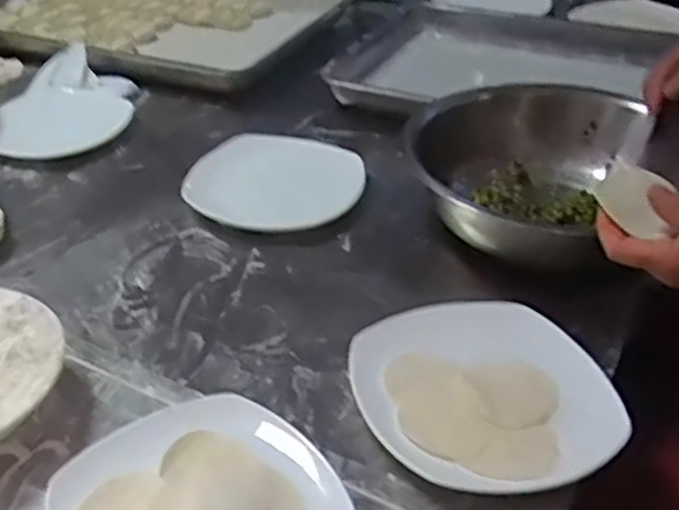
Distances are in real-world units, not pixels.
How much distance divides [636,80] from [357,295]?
0.669 metres

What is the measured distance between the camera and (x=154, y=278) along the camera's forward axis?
684mm

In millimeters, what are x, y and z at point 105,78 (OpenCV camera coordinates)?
(-336, -254, 1041)

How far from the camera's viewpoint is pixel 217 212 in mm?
750

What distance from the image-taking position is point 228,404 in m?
0.539

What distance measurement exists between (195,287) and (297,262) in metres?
0.102

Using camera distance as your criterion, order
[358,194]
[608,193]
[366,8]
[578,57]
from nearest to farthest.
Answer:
[608,193] → [358,194] → [578,57] → [366,8]

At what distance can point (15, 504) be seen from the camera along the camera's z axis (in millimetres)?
475

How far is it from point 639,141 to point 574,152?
0.207 ft

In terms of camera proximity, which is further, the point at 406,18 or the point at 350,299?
the point at 406,18

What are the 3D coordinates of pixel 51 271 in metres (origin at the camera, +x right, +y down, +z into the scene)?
(-0.277, 0.016, 0.685)

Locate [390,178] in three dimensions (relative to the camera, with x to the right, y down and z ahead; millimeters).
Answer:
(55, -85, 847)

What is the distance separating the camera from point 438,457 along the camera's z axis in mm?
516

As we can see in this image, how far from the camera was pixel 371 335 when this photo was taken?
59.6cm

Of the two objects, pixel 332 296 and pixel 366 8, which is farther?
pixel 366 8

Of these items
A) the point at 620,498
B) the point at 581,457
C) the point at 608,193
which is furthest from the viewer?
the point at 620,498

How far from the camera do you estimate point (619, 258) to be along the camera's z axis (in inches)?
22.78

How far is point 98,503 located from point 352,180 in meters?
0.448

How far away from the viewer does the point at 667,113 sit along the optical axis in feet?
2.478

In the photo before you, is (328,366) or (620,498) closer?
(328,366)

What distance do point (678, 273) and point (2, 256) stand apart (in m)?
0.584

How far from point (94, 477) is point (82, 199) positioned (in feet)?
1.331

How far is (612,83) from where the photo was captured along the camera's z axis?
1.147 metres
